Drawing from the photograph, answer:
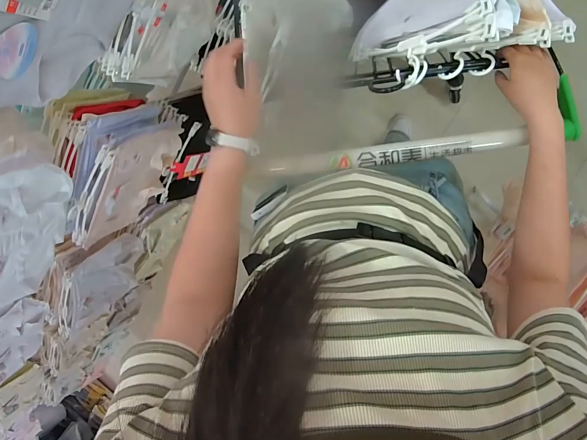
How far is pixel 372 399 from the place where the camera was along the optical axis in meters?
0.192

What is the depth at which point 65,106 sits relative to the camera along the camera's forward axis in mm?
578

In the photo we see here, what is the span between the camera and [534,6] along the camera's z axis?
0.317 metres

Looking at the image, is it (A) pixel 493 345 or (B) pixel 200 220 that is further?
(B) pixel 200 220

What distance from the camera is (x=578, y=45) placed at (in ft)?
3.121

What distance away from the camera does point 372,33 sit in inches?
20.55

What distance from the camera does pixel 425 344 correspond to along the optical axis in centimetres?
21.5

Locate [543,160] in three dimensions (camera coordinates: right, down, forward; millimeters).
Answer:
(292, -57, 343)

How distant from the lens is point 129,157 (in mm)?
657

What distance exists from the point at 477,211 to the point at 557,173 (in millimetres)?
1054

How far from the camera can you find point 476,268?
37.8 centimetres

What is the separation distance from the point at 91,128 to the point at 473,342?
70.2cm

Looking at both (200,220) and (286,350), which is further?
(200,220)

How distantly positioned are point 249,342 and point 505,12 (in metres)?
0.418

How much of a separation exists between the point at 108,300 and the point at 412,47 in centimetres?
109.7

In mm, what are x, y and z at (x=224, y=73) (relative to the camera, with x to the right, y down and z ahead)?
(-84, -175, 404)

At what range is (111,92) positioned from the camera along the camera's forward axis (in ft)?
2.346

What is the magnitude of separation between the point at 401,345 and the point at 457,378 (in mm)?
45

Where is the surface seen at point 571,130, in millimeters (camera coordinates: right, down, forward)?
(368, -100, 359)

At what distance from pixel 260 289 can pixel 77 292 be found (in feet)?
2.675
